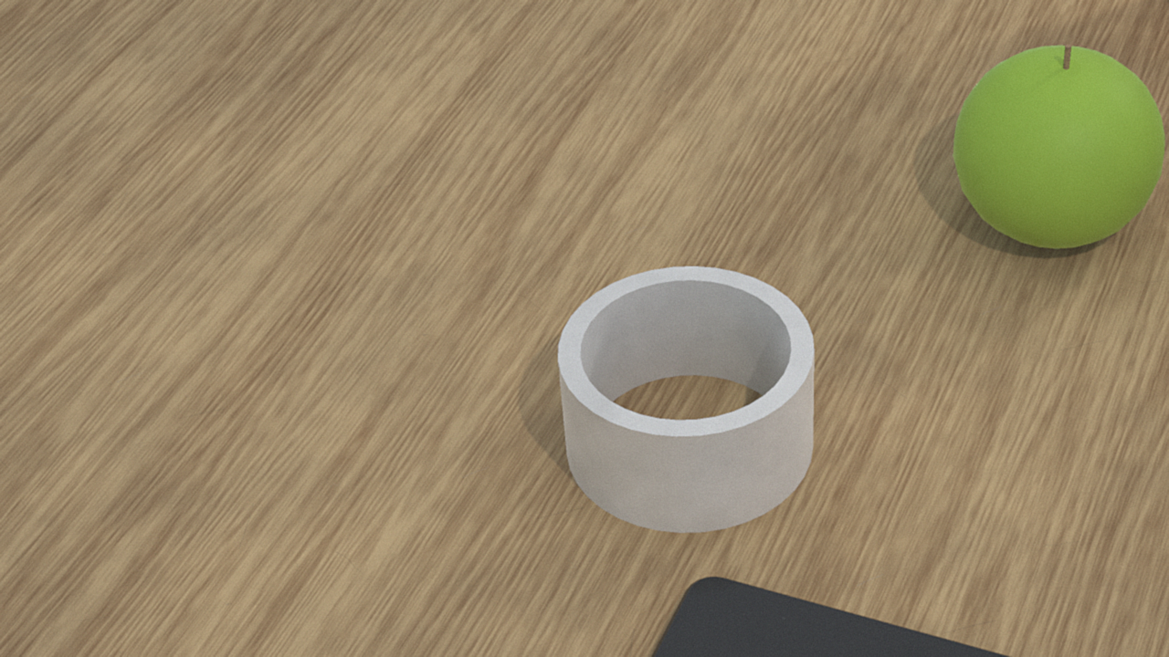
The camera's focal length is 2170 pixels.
### Is pixel <220, 135> at less than 1700 millimetres from the camera? Reply YES or NO.
YES

### Is pixel <333, 15> at less than 420 millimetres from the camera? Reply YES or NO.
NO

### Is pixel <549, 248> at less than 400 millimetres from the camera? Reply YES or NO.
NO

### Is pixel <1005, 86> at less than 500 millimetres from the camera? Reply YES or NO.
NO

### Is pixel <25, 197> at less than 2000 millimetres from the camera? Reply YES or NO.
YES

